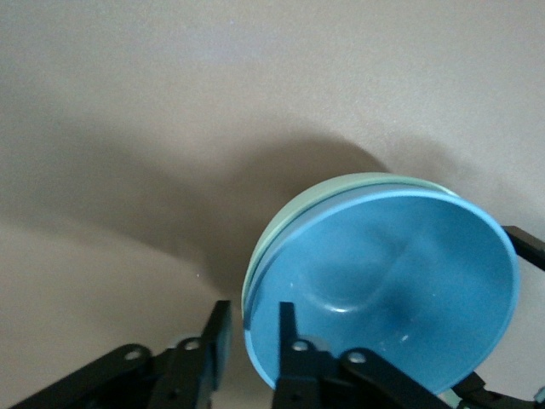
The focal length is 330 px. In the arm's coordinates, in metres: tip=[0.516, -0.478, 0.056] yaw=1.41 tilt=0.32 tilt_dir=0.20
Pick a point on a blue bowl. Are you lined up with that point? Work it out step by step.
Blue bowl: at (400, 272)
Spot straight below the gripper: (254, 333)
Error right in the picture ≈ 0.091 m
Error up in the picture ≈ 0.007 m
Picture right, in the arm's axes = (cos(yaw), sin(yaw)) = (cos(1.41), sin(1.41)) = (0.160, 0.987)
Picture up, in the arm's axes = (-sin(yaw), cos(yaw)) = (-0.987, 0.160)
Move = error right * picture right + error up * picture up = 0.091 * (0.160, 0.987) + 0.007 * (-0.987, 0.160) = (0.008, 0.091) m
Target = tip + move = (0.516, -0.478) + (0.008, 0.091) = (0.524, -0.387) m
Distance to move = sqrt(0.008^2 + 0.091^2) = 0.091 m
Lined up (within 0.02 m)? 0.091 >= 0.02, so no
